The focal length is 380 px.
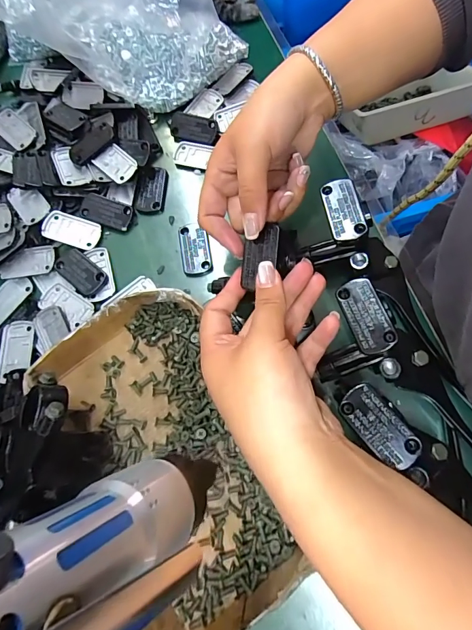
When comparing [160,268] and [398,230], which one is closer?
[160,268]

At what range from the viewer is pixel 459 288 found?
23.7cm

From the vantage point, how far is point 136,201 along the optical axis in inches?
14.87

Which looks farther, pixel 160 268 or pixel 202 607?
pixel 160 268

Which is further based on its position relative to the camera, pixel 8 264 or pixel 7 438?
pixel 8 264

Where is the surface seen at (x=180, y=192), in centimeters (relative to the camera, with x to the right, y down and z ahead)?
(-5.6, -12.8, 37.8)

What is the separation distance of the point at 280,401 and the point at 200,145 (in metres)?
0.285

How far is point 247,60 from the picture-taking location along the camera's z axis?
1.298 ft

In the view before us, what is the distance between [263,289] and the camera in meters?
0.256

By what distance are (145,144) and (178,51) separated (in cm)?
11.6

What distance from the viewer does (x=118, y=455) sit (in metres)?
0.334

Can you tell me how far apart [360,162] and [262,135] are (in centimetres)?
33.1

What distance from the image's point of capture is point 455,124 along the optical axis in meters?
0.637

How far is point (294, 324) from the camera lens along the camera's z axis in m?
0.284

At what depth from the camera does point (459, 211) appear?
250 millimetres

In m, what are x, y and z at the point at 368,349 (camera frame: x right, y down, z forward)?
(0.090, 0.019, 0.263)

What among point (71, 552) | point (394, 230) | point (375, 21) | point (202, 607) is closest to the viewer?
point (71, 552)

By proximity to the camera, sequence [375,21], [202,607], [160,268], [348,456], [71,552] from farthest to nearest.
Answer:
[160,268] > [202,607] > [375,21] > [348,456] > [71,552]

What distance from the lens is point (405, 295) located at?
31.6cm

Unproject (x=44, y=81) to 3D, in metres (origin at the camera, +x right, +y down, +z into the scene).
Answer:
(-0.210, -0.259, 0.395)

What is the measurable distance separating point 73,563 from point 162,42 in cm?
43.7

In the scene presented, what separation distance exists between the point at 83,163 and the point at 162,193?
8.0 centimetres

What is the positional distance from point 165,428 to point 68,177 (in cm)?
24.9
